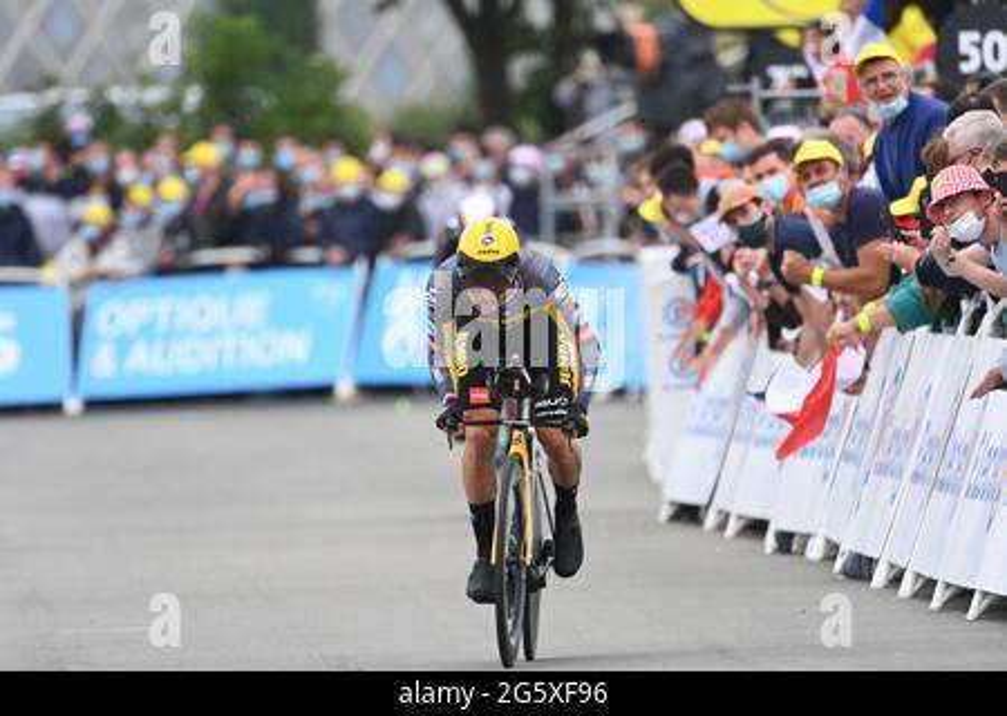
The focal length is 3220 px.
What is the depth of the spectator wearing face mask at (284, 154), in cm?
3370.3
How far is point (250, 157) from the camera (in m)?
32.750
